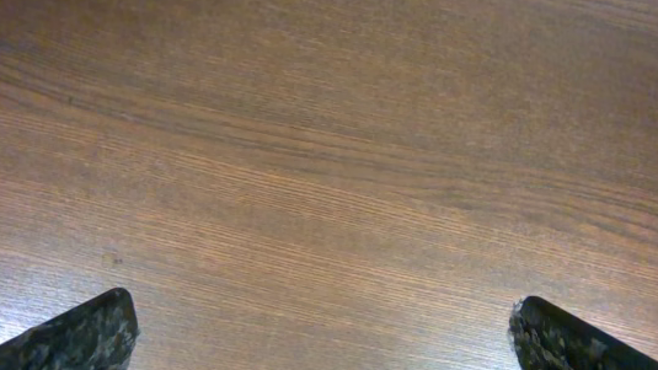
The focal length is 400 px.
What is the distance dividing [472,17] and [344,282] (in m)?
0.222

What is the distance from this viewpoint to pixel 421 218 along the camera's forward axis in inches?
11.45

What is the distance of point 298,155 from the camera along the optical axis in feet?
0.948

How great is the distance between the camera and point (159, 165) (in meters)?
0.284

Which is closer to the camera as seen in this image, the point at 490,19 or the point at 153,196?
the point at 153,196

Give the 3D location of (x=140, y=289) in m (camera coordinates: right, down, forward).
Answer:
(-0.130, 0.072, 0.278)

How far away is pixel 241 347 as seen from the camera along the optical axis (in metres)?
0.279

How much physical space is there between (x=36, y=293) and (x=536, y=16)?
41.8 centimetres

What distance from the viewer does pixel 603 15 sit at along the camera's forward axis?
1.009 ft

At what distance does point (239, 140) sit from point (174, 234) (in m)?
0.080

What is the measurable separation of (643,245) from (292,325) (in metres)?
0.270

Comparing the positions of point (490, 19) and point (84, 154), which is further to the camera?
point (490, 19)

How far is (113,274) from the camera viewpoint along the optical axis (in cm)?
27.8

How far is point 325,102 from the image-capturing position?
0.959ft

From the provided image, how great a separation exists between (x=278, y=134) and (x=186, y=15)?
11.2 centimetres

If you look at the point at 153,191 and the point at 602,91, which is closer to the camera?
the point at 153,191

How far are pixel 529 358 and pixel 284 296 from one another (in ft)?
0.688

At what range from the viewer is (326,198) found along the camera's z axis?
28.8 cm

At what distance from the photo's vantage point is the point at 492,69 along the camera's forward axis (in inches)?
11.82

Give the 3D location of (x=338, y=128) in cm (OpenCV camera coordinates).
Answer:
(0.7, -4.1, 29.2)

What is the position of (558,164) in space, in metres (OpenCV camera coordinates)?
(0.174, -0.016, 0.298)
